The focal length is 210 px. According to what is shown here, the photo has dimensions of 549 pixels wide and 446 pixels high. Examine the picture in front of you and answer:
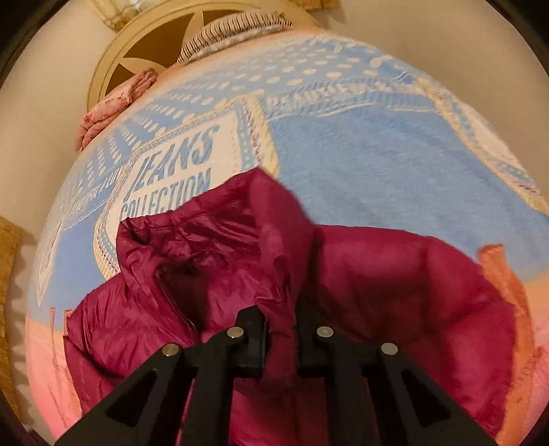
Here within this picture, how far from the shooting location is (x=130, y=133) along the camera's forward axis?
43.9 cm

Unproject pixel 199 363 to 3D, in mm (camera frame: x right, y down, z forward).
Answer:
(-28, 46, 63)

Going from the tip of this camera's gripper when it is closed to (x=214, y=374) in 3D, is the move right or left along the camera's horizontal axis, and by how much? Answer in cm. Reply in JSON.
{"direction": "left", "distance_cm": 2.0}

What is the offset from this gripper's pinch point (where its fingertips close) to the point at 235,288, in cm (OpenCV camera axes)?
(-2.7, -0.4, 0.0)

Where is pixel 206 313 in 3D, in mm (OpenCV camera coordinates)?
(-48, 52, 131)

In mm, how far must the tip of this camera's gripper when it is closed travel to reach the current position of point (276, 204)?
56

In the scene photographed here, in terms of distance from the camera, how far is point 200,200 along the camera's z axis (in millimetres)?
152

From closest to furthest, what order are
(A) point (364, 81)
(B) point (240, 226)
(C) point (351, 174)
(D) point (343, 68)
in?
(B) point (240, 226), (C) point (351, 174), (A) point (364, 81), (D) point (343, 68)

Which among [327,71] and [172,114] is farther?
[172,114]

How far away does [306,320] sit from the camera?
0.08 metres

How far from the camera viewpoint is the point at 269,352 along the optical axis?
75mm

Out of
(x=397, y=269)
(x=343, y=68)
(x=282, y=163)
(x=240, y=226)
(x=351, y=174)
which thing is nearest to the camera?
(x=397, y=269)

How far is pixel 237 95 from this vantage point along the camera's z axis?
32.9 centimetres

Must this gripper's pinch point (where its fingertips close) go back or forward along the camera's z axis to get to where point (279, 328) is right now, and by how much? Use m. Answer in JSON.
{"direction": "back", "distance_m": 0.048}

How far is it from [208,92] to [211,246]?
1.415ft

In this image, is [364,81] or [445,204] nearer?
[445,204]

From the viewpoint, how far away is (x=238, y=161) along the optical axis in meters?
0.23

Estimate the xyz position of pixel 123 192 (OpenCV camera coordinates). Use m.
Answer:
(-0.263, -0.076, 0.290)

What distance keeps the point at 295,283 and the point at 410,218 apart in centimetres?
11.7

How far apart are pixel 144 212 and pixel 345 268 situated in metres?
0.26

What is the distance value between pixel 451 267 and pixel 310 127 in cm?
20.8

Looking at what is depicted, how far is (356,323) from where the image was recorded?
114 mm

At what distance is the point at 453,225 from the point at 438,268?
0.07 metres

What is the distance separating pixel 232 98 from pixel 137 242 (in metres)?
0.32

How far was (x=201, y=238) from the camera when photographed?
15.0 cm

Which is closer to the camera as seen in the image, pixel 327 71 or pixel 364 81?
pixel 364 81

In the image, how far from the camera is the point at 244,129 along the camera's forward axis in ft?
0.85
